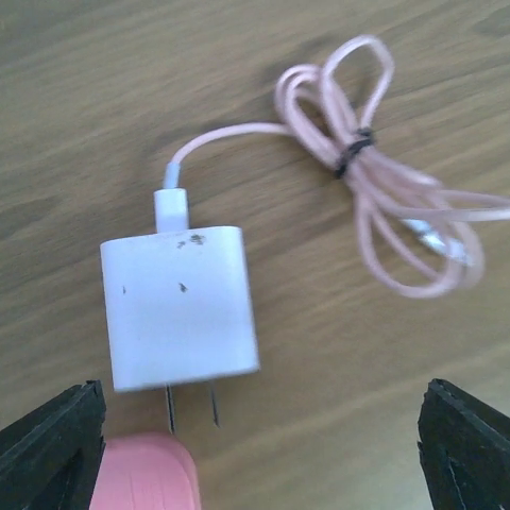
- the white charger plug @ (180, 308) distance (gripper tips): 4 cm
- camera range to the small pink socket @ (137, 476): 12 cm
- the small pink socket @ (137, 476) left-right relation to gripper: Left
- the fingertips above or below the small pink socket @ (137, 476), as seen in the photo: Above
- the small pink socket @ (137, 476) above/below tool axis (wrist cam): Down by 3 cm
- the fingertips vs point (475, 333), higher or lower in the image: Lower
